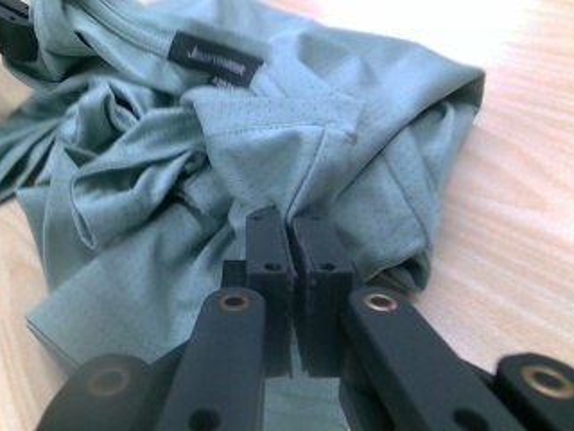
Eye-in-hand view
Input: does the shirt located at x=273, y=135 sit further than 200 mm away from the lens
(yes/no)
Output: no
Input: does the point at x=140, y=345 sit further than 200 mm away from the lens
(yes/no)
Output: no
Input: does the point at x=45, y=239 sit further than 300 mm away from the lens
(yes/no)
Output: no
